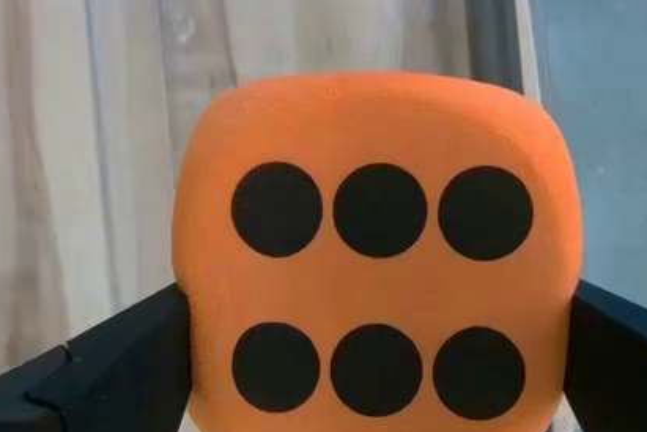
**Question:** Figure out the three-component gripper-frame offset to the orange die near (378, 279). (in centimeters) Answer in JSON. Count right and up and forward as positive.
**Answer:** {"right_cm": -0.3, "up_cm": 1.4, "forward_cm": -1.5}

